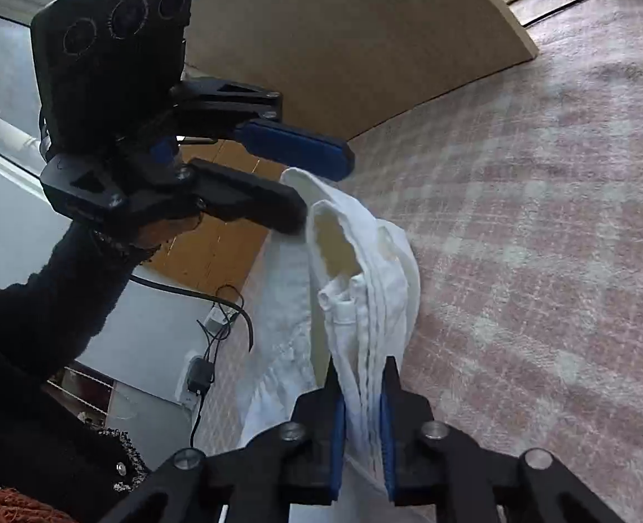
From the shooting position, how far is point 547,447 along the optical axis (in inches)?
3.46

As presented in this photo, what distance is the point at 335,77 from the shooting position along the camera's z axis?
15.29 inches

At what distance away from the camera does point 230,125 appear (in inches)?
6.63

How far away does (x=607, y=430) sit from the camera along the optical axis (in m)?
0.071

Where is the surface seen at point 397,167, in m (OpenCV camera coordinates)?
(0.070, -0.090, 0.309)

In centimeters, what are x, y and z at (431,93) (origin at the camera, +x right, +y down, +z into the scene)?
(10.8, -17.5, 30.9)

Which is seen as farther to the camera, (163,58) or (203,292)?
(203,292)

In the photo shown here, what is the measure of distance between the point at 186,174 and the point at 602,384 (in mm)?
174

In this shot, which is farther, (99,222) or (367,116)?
(367,116)

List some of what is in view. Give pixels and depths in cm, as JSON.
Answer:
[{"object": "brown board", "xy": [333, 17], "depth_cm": 29.0}, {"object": "white garment", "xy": [360, 294], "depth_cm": 11.2}]

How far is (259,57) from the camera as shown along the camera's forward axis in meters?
0.437

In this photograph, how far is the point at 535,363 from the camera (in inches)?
4.35

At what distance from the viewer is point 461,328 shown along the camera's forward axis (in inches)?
6.14

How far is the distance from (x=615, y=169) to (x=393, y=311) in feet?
0.391

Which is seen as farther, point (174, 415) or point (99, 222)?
point (174, 415)

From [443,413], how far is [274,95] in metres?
0.185

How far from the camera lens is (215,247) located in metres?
0.696

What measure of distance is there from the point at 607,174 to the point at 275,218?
0.489ft
